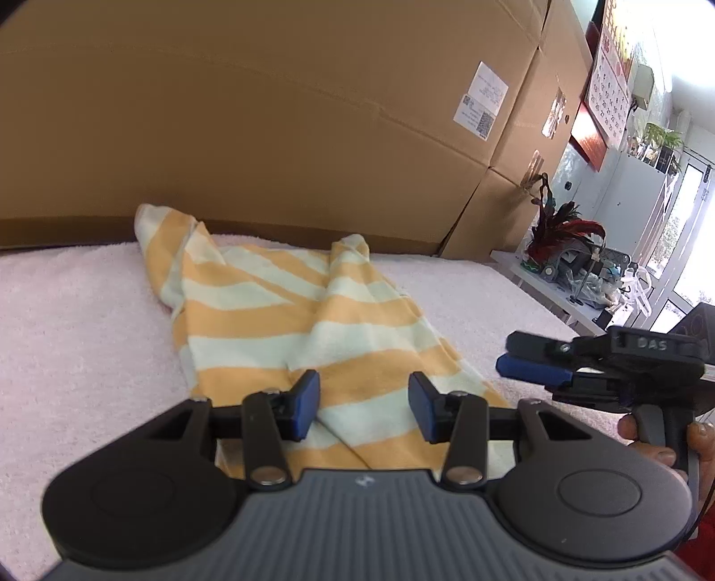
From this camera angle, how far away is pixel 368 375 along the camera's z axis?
0.574 ft

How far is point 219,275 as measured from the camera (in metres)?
0.209

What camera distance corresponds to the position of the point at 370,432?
0.147 meters

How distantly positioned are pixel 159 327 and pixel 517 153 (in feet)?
1.707

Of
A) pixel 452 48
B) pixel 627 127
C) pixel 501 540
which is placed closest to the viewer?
pixel 501 540

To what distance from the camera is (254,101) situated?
224 millimetres

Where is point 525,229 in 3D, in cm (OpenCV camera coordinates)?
(34.0, -15.0, 66.0)

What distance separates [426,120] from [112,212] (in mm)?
324

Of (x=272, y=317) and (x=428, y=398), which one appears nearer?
(x=428, y=398)

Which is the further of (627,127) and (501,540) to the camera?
(627,127)

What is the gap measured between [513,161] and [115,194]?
0.521m

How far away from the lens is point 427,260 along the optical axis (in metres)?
0.435

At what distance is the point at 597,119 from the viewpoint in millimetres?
585

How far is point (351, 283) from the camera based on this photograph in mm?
248

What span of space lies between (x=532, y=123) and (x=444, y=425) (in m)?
0.519

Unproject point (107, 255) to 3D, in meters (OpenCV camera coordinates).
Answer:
(-0.197, -0.033, 0.193)

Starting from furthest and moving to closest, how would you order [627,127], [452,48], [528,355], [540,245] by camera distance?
[627,127]
[540,245]
[452,48]
[528,355]

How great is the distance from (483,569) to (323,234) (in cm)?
35.4

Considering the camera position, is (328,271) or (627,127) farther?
(627,127)

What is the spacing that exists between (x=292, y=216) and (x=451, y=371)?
216mm

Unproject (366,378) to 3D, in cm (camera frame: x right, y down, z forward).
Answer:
(-0.1, 4.2, 17.3)

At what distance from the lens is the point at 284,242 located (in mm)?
342

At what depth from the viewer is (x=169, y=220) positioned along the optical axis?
0.719 ft
